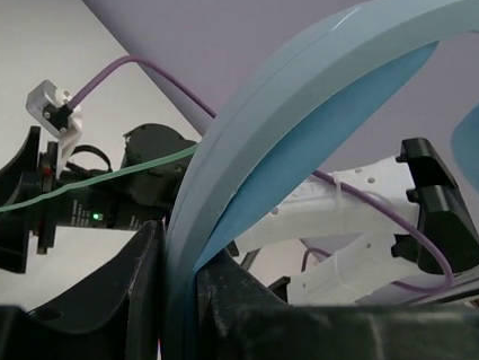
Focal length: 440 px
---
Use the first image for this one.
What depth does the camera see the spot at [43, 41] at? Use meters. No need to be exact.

Estimated at 0.73 m.

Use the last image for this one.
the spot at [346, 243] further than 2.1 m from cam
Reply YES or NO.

NO.

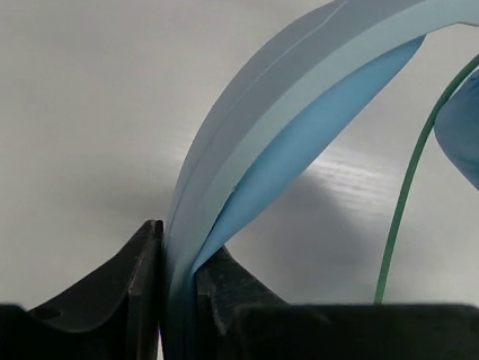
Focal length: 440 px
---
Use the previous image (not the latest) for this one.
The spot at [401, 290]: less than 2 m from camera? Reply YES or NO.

YES.

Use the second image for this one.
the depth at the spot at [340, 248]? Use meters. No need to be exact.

The camera is 0.29 m from the spot at [340, 248].

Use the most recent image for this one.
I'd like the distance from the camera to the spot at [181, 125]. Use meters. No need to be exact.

About 0.27 m from the camera.

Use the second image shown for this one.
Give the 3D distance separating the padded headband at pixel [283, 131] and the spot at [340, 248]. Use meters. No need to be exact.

Somewhere around 0.20 m.

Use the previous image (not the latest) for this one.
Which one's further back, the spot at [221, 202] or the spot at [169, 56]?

That would be the spot at [169, 56].

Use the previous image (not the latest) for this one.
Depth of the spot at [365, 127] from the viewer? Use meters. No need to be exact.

0.80 m from the camera.

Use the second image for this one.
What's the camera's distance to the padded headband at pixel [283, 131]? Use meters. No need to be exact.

It's roughly 0.10 m from the lens.

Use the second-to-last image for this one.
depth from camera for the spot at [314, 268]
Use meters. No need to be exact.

0.59 m or so.

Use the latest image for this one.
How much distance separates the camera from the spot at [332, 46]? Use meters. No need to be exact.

Looks like 0.10 m.

